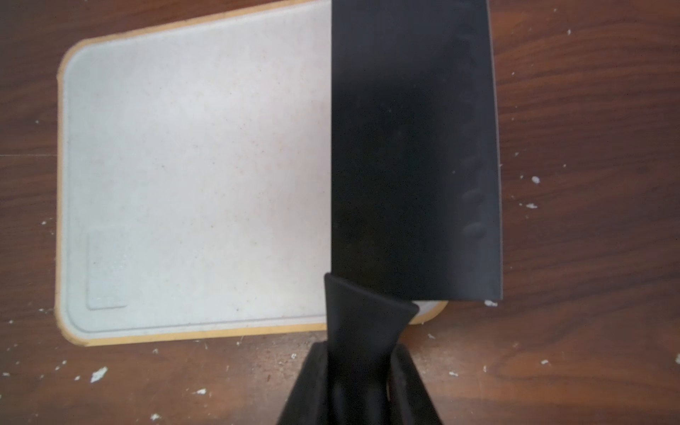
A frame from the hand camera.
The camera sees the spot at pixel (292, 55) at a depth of 167 millimeters.
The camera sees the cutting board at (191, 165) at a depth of 169 millimeters.
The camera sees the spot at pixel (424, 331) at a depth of 146 millimeters.
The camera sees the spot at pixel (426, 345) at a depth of 145 millimeters.
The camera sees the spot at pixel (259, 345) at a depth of 155 millimeters.
